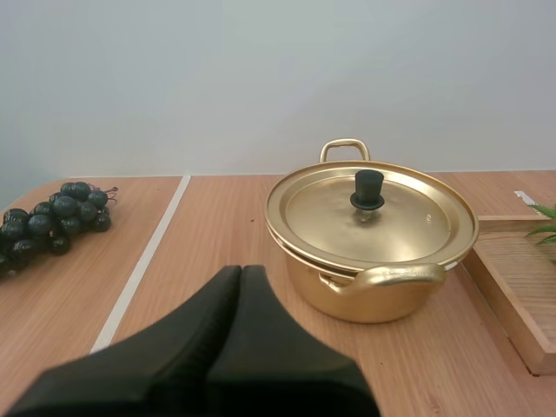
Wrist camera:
Prompt: Measured from the camera, is the spot at pixel (533,328) farther than the spot at pixel (65,110)? Answer in JSON.
Response: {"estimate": false}

Prompt: Any idea how far the spot at pixel (199,253) is from the spot at pixel (490,283) (m)? Answer in JSON.
Response: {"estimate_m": 0.273}

Prompt: depth of the spot at pixel (107,17)
(Unit: m) Answer in JSON.
Response: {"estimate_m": 0.388}

